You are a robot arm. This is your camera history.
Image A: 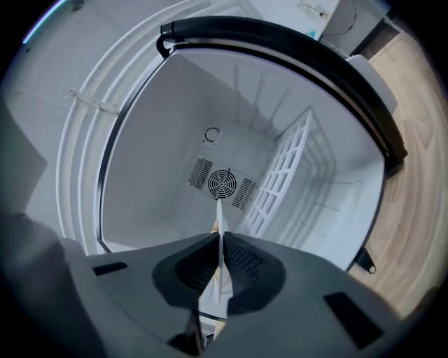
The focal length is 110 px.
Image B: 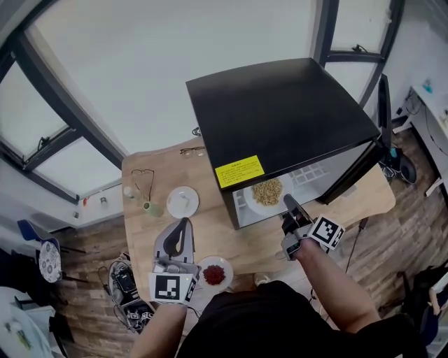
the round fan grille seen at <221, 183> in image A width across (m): 0.083
